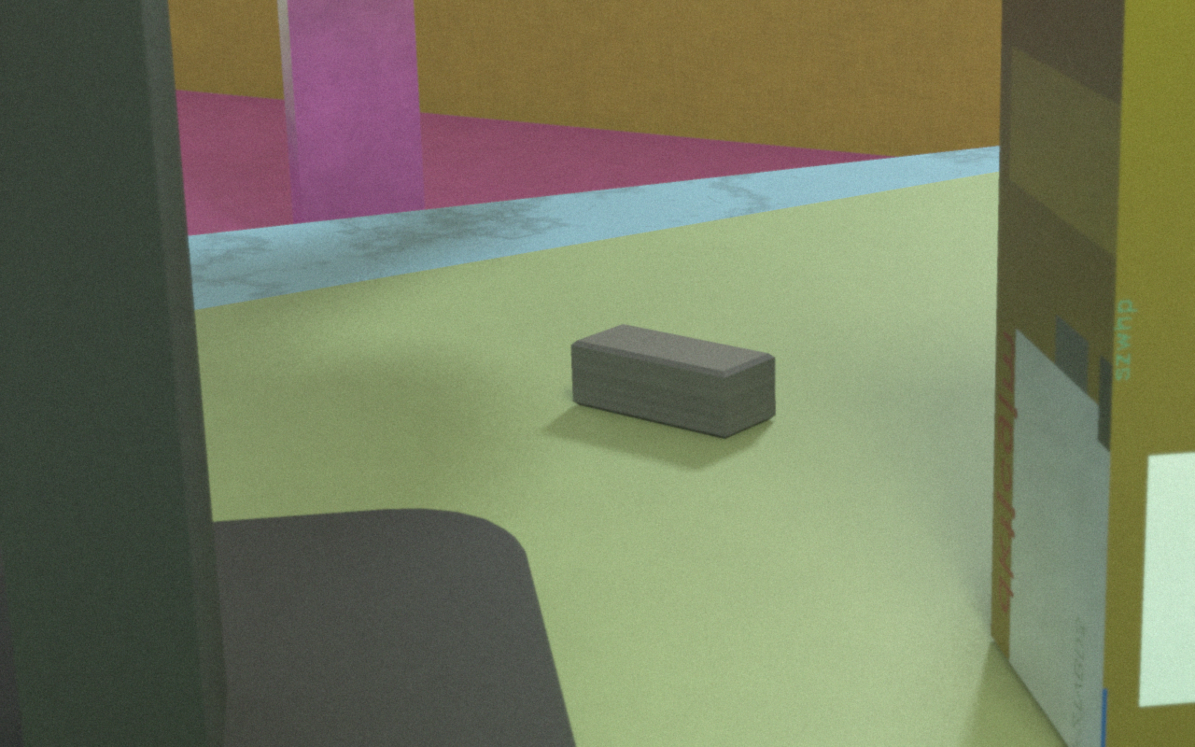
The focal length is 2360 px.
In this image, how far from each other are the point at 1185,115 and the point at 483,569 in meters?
0.162

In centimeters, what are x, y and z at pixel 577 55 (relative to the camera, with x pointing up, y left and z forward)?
(59.1, 3.7, 438.8)

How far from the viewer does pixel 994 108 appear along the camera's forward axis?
396.3cm

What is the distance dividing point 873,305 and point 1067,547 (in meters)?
0.266

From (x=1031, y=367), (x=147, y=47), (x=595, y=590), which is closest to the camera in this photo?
(x=147, y=47)

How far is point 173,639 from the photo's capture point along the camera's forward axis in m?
0.325

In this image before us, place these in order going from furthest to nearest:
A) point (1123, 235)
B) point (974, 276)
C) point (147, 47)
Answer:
1. point (974, 276)
2. point (1123, 235)
3. point (147, 47)

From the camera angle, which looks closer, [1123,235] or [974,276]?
[1123,235]

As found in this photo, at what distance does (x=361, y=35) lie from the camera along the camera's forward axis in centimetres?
337.6

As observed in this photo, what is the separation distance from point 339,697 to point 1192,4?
0.171 meters

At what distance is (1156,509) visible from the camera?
351 millimetres

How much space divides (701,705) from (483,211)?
0.378 metres

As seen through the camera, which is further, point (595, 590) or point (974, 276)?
point (974, 276)

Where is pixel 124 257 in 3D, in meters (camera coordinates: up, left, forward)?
(0.015, 0.062, 0.309)

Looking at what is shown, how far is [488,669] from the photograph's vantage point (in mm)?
392

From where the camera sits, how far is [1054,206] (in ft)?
1.203

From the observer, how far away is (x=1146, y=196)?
13.26 inches

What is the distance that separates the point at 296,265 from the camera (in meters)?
0.698

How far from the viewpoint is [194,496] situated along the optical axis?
0.339 meters

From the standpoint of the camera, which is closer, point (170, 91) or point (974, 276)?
point (170, 91)

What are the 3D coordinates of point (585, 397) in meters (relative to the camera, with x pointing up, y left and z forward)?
(-0.006, 0.003, 0.556)

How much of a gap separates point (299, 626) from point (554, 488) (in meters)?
0.104

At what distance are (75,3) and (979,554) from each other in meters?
0.230
